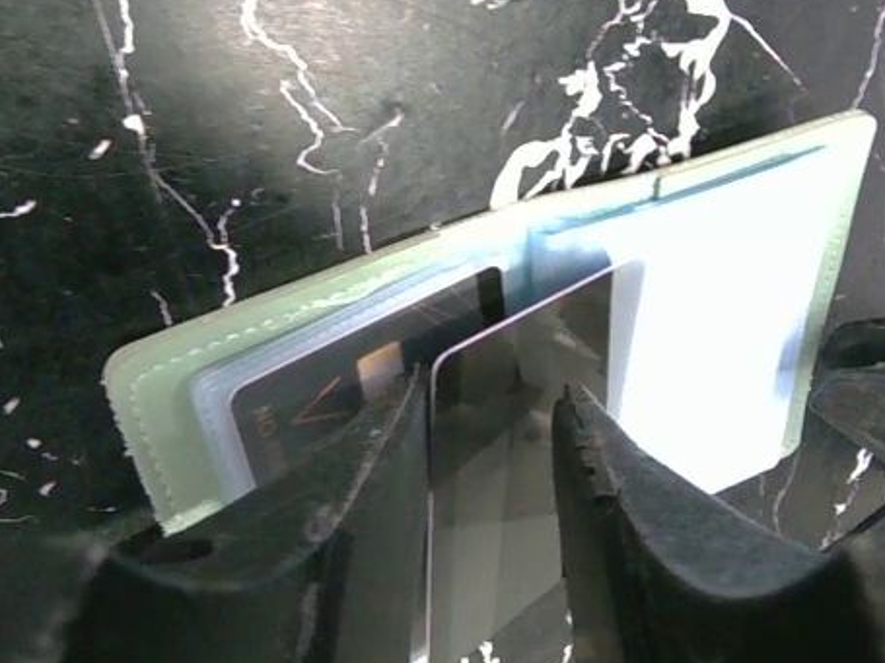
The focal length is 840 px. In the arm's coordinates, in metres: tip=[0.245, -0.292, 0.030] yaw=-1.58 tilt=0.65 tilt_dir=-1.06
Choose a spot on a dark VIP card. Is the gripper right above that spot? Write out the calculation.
Dark VIP card: pixel (298, 403)
Where the gripper would land: (473, 378)
Error right in the picture ≈ -0.030 m
Error up in the picture ≈ 0.004 m
Picture right, in the arm's axes = (cos(yaw), sin(yaw)) = (cos(-1.58), sin(-1.58)) = (-0.009, -1.000)
Picture up, in the arm's axes = (-sin(yaw), cos(yaw)) = (1.000, -0.009)
Move = error right * picture right + error up * picture up = -0.030 * (-0.009, -1.000) + 0.004 * (1.000, -0.009) = (0.004, 0.030) m
Target = tip + move = (0.245, -0.292) + (0.004, 0.030) = (0.249, -0.262) m
Distance to move = sqrt(0.004^2 + 0.030^2) = 0.030 m
Lined up (within 0.02 m)? 0.030 >= 0.02, so no
